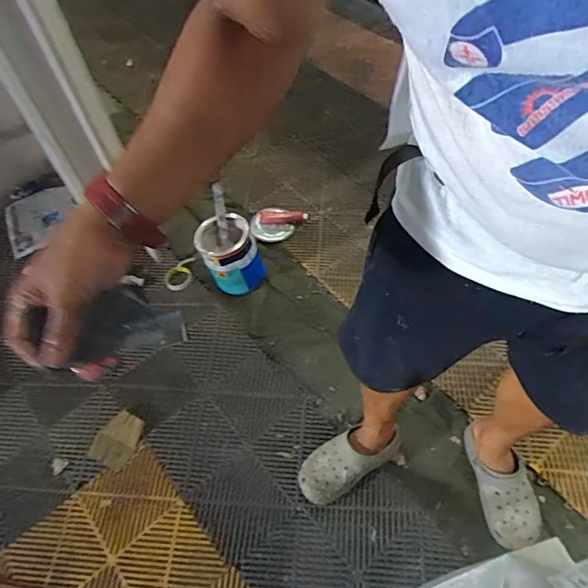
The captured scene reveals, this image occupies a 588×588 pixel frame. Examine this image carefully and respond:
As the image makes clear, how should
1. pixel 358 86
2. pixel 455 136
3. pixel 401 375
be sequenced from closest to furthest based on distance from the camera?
pixel 455 136, pixel 401 375, pixel 358 86

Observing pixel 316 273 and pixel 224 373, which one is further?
pixel 316 273

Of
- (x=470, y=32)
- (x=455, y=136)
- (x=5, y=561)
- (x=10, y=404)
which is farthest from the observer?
(x=10, y=404)

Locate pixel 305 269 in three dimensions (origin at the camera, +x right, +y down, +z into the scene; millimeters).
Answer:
(40, -83, 1559)

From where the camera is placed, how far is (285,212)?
1.680 metres

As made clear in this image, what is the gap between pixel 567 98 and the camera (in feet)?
0.888

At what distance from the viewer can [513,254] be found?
18.95 inches

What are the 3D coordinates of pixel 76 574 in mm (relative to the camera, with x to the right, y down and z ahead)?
(-503, 648, 1082)

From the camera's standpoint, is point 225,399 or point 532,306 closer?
point 532,306

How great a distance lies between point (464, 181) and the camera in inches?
15.37

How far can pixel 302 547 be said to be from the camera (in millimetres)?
1084

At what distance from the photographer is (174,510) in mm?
1146

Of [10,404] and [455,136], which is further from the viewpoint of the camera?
[10,404]

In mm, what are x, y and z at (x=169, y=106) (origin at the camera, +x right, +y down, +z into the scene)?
(-103, -155, 386)

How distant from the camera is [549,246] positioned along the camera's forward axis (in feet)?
1.246

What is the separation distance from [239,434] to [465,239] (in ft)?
3.060

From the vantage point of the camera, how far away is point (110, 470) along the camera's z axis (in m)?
1.217

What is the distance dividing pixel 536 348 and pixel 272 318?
3.139ft

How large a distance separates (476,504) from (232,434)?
2.067ft

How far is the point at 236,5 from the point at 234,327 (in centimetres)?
114.2

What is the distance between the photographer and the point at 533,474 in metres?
1.150

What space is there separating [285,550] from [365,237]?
1002mm

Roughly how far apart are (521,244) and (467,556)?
0.918 metres
